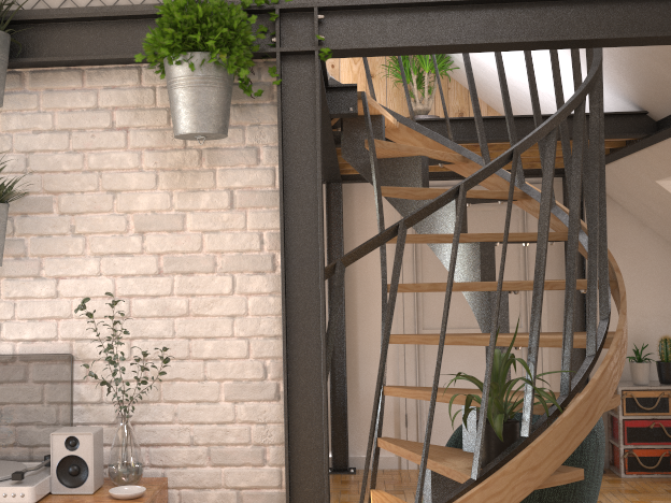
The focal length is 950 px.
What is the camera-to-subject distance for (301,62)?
10.3 ft

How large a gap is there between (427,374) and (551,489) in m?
3.37

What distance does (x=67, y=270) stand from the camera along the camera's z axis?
3.18m

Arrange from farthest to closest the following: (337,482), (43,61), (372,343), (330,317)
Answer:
(372,343)
(337,482)
(330,317)
(43,61)

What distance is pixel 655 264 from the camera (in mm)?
7839

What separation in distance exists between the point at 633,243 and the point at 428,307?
1.73 metres

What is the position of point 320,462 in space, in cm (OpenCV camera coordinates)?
(-5, 69, 311)

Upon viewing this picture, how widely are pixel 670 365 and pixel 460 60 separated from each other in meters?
2.84

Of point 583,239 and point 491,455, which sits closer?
point 491,455

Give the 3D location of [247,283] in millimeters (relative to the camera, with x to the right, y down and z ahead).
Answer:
(-293, 106, 3167)

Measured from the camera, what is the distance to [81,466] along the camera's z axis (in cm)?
291

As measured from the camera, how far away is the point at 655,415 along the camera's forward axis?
7436mm

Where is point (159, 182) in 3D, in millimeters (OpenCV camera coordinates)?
(-593, -234, 3181)

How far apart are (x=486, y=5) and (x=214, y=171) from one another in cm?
104

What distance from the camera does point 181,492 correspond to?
316 centimetres

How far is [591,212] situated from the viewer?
12.7ft

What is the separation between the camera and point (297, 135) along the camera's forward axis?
3.13 m

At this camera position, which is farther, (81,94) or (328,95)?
(328,95)

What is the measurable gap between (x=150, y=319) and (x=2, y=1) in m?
1.16

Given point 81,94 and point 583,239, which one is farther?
point 583,239

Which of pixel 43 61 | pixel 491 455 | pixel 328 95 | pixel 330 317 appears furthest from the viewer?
pixel 328 95

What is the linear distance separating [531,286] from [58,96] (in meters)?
2.24

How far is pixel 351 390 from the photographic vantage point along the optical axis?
25.8ft
